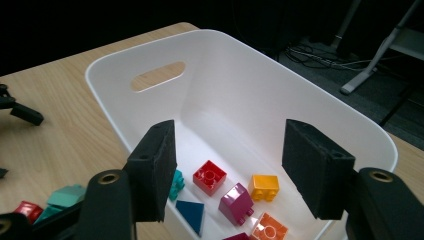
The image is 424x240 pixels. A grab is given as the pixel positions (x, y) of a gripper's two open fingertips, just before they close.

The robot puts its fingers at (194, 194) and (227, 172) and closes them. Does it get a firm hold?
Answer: Yes

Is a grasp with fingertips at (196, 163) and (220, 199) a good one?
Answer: No

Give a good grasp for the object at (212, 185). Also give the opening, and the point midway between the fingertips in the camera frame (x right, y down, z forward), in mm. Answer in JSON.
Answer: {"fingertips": [[194, 199], [219, 163]], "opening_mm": 61, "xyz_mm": [-5, 81, 292]}

